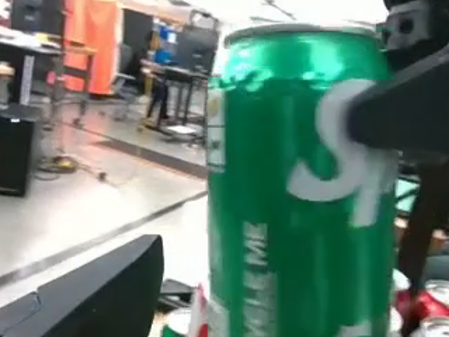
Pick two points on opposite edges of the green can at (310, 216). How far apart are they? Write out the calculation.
Real size ≈ 6.0 cm
Opposite edges: (209, 216), (393, 216)
Size in the image = 393 - 209 = 184 px
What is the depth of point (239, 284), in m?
0.143
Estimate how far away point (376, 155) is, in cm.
13.9
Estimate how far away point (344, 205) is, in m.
0.136
